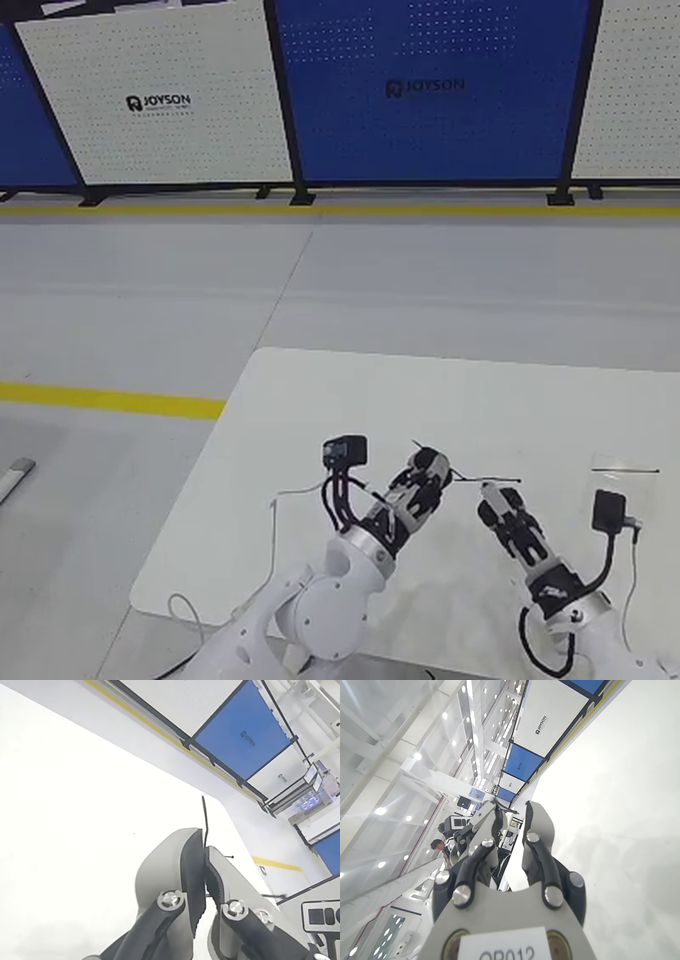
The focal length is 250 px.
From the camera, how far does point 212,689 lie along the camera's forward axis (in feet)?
7.588

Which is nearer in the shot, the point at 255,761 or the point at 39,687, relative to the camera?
the point at 39,687

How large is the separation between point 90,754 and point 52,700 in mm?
1447

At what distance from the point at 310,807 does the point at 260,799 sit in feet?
3.178

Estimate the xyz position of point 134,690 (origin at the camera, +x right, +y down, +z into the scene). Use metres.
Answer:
(-0.287, -1.114, 2.263)

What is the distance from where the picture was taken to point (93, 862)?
11.79 inches

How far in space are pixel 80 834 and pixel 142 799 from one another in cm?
16.3

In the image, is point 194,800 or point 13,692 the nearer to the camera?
point 13,692

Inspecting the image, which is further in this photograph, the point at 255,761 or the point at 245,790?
the point at 245,790

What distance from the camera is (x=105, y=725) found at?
6.104 feet

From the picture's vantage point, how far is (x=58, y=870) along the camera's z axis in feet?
0.867

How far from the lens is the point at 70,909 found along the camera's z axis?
245mm

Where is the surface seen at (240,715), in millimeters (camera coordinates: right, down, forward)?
(755, -1091, 2545)

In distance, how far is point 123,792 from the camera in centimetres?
42.5

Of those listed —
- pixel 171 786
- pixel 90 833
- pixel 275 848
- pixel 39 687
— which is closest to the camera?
pixel 90 833

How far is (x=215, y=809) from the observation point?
680 millimetres

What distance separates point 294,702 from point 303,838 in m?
3.024

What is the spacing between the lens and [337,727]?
14.618 ft

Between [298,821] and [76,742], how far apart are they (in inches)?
172.01

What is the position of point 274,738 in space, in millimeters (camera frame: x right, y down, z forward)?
(1268, -980, 2799)

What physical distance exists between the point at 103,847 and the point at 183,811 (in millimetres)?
249

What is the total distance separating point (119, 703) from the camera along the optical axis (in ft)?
7.245

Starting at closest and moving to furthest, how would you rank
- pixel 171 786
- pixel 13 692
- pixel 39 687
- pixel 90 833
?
pixel 90 833 < pixel 13 692 < pixel 171 786 < pixel 39 687
